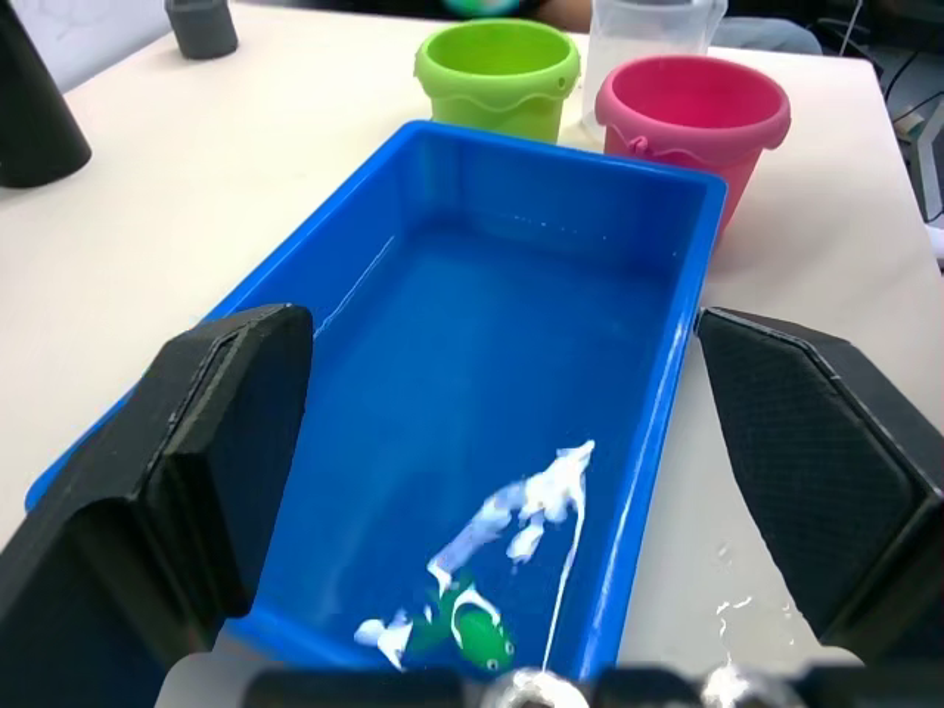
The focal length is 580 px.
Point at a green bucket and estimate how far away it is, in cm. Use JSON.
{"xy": [522, 84], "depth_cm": 36.5}
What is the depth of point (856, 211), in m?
0.41
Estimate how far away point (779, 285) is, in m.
0.35
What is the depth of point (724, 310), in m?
0.09
